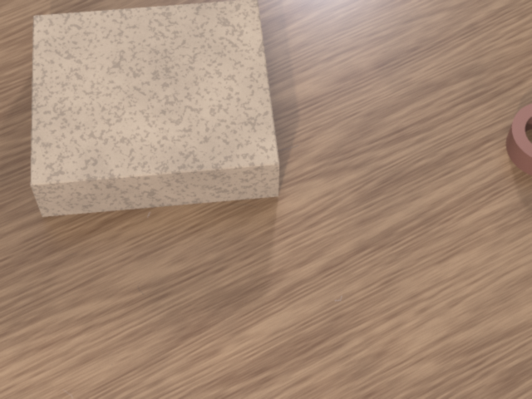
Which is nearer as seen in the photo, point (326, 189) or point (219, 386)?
point (219, 386)

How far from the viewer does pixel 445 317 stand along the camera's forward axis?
0.624 meters

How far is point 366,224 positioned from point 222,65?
0.143 meters

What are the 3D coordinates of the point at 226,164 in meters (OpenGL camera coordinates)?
(-0.025, 0.022, -0.631)

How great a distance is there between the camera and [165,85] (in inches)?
26.04

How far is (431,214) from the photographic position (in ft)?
2.167

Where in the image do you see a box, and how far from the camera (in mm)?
[150, 108], 652 mm

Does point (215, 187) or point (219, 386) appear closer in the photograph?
point (219, 386)

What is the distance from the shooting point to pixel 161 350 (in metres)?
0.612

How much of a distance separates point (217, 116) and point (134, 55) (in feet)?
0.248

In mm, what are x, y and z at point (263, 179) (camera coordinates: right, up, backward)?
(-2, 13, -645)

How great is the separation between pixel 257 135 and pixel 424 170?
12.0 cm

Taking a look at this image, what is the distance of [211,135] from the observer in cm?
64.2

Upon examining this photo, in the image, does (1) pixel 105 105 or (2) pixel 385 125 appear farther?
(2) pixel 385 125

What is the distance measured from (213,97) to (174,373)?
18.0 cm

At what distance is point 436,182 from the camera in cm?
67.3

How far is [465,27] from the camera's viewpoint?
29.16 inches

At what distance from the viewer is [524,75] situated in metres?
0.719
